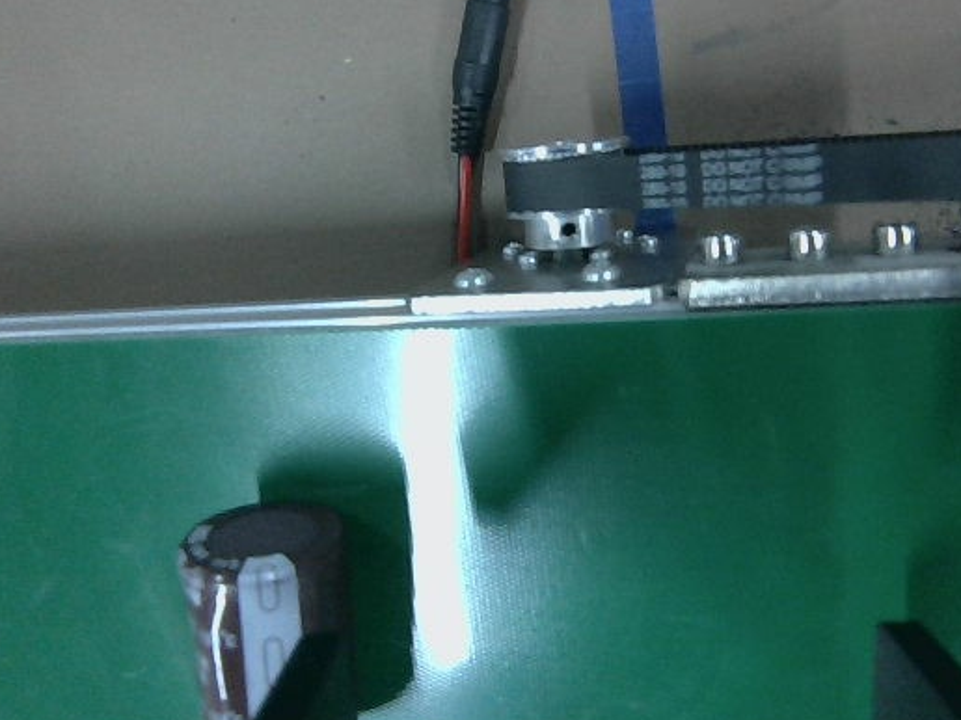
The lateral move that lines the hand up with the capacitor is 6 cm left.
Pointing the TCP at the capacitor means moving it in the image up.
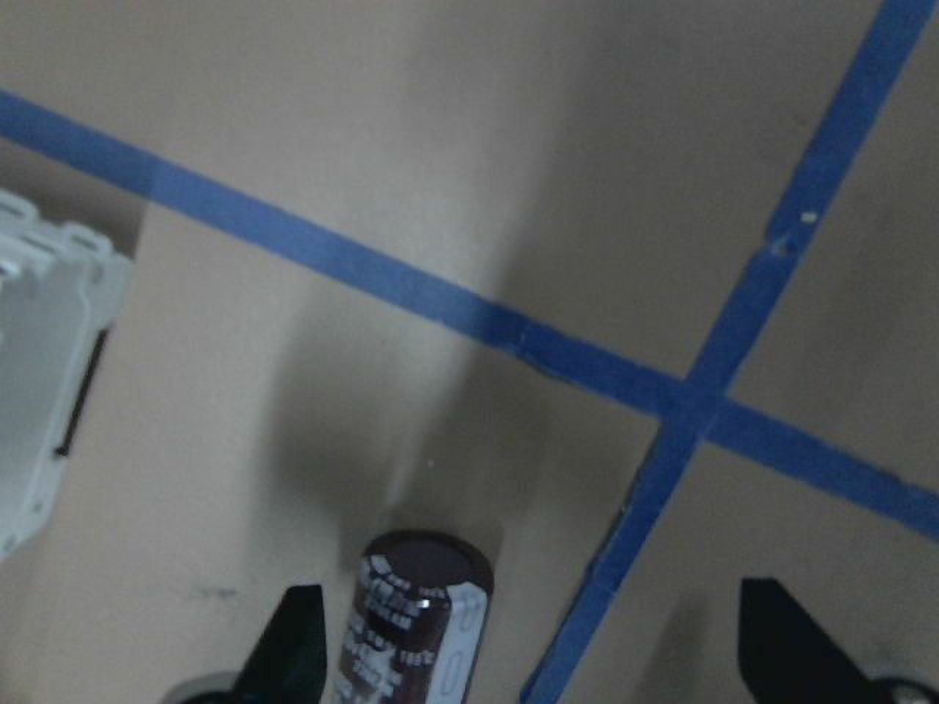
The lateral move that lines the hand up with the capacitor at [421, 597] is 2 cm left.
